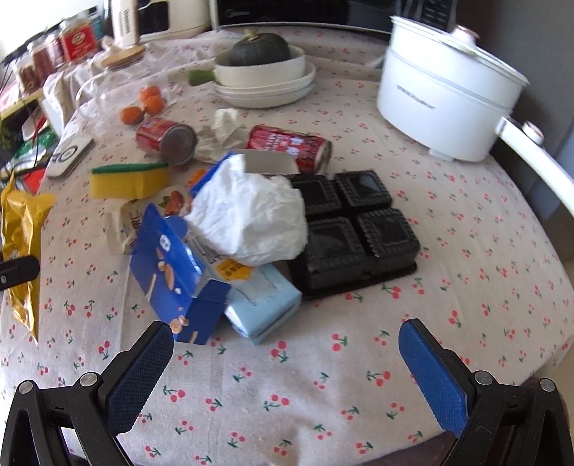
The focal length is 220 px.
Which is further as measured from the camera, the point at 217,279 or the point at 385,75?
the point at 385,75

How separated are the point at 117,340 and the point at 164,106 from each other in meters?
0.371

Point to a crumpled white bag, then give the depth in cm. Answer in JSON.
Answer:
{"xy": [251, 219], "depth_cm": 14.3}

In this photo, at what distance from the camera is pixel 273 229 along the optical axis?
0.149m

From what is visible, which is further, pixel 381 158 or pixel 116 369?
pixel 381 158

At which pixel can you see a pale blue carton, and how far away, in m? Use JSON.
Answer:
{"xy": [262, 305], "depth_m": 0.154}

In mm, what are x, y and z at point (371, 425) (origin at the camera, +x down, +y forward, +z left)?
(129, 135, -59)

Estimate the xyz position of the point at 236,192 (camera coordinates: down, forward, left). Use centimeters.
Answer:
(-2.8, 14.5, 2.9)

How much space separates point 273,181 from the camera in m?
0.160

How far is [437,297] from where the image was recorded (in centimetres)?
19.3

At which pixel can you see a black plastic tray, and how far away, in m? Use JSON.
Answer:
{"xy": [355, 229], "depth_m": 0.207}

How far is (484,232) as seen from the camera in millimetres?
241

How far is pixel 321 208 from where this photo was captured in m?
0.204

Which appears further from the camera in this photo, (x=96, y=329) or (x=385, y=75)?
(x=385, y=75)

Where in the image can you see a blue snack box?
(172,265)

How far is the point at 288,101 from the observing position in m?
0.358

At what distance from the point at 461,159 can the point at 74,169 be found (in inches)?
24.35

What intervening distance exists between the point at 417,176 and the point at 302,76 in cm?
24.1

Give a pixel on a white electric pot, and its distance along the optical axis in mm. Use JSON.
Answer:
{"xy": [441, 104], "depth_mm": 255}

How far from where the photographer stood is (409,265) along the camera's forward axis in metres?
0.203

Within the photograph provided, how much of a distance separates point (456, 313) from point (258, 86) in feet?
1.234

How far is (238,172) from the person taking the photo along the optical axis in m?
0.147
